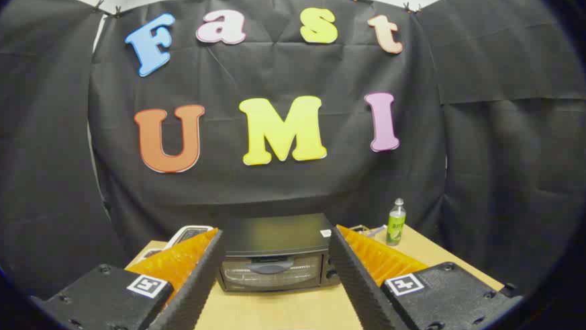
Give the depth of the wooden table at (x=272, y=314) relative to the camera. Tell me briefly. The wooden table at (x=272, y=314) sits 427 mm from the camera.
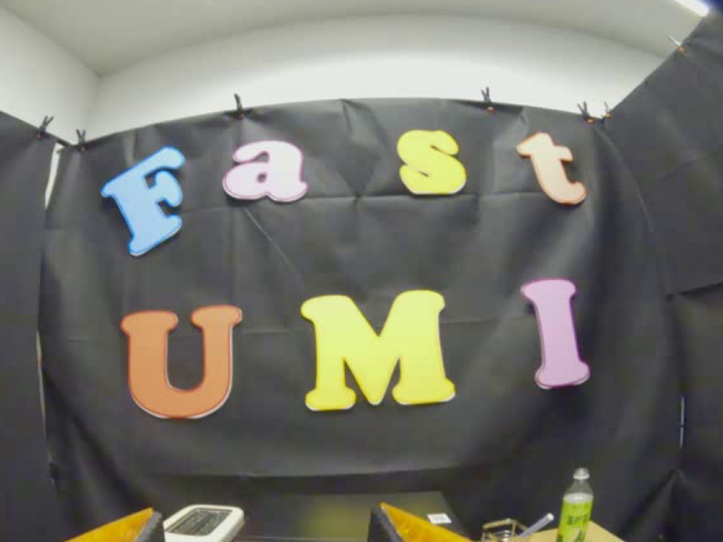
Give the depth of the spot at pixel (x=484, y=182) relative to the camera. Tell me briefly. The spot at pixel (x=484, y=182) sits 1188 mm from the camera.
